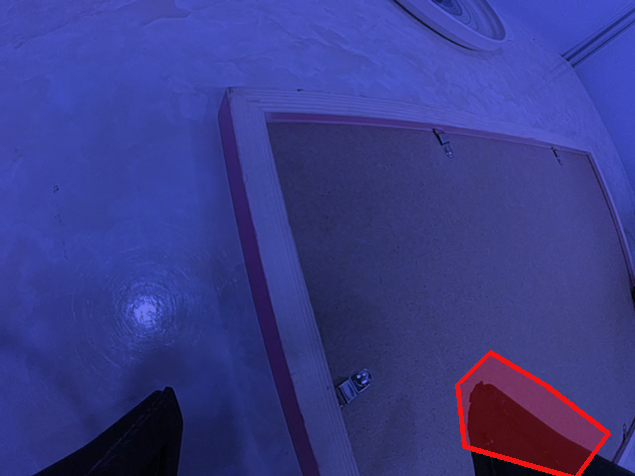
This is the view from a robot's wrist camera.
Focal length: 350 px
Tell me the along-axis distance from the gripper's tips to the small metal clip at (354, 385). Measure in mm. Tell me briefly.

About 27mm.

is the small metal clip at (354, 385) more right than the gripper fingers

Yes

